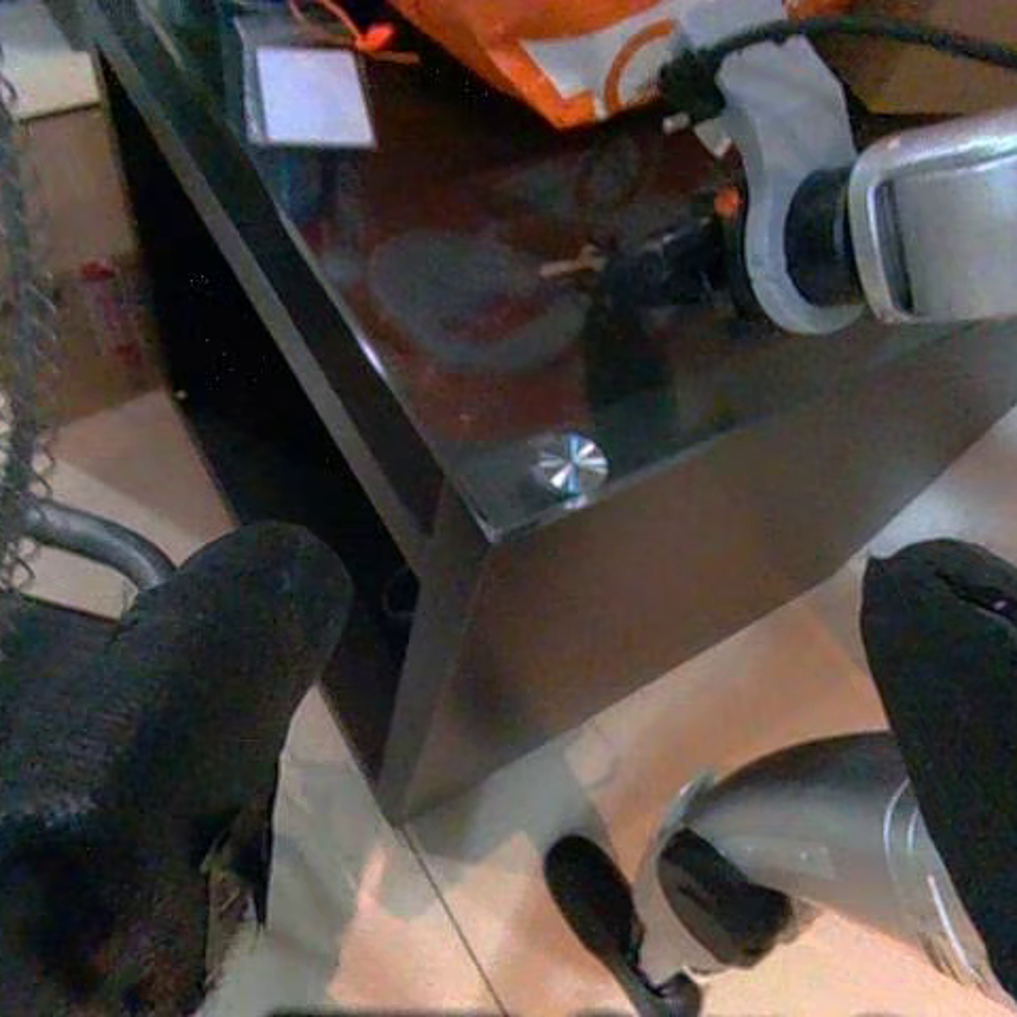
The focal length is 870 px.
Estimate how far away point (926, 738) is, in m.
0.086
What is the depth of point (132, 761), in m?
0.062
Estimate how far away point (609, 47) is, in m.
0.426
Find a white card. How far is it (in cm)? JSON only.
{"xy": [310, 94], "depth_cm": 42.6}
